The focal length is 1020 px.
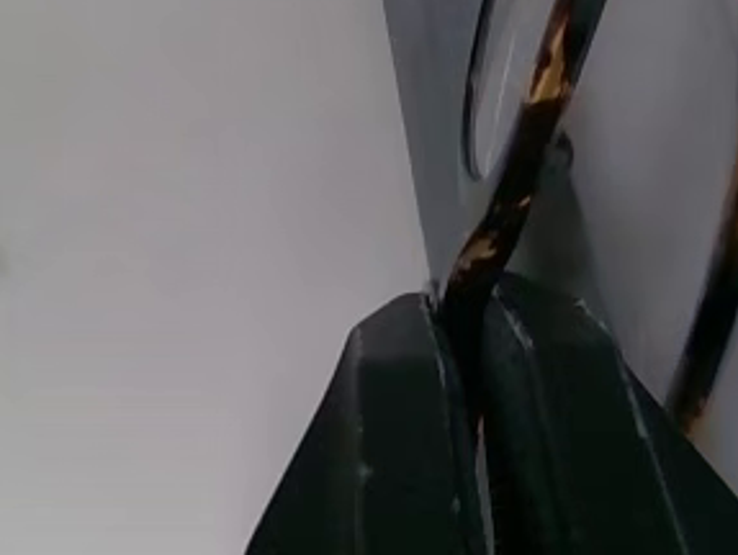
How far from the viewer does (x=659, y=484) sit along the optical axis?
0.220ft

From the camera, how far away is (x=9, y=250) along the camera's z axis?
155 mm

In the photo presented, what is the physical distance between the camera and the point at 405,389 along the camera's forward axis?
0.247 ft

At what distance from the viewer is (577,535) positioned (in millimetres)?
63

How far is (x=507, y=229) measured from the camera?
91 mm

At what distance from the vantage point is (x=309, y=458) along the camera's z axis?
7.3 cm

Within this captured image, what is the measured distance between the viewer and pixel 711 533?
65 mm

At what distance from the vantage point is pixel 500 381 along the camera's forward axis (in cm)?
7.7

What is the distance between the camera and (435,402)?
0.074 metres
